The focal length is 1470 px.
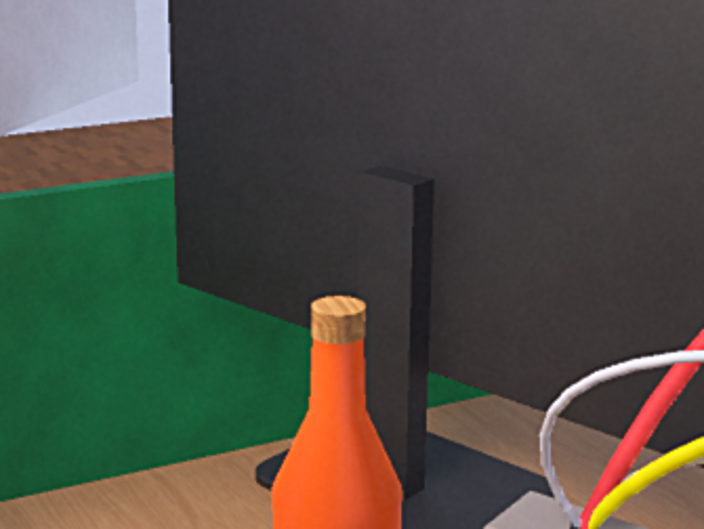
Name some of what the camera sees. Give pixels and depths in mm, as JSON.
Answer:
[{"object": "monitor", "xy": [465, 171], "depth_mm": 1120}]

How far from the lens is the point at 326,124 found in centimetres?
120.6

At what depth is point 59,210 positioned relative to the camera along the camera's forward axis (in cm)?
141.5

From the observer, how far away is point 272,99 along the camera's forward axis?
124.2 centimetres

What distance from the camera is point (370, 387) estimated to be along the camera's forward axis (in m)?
1.21

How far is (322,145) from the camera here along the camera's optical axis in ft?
3.99

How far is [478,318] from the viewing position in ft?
3.76

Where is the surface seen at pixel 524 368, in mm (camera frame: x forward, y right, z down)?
(1128, 132, 80)

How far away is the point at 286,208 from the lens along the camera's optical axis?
4.142 ft

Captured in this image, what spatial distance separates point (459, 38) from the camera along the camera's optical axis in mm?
1094
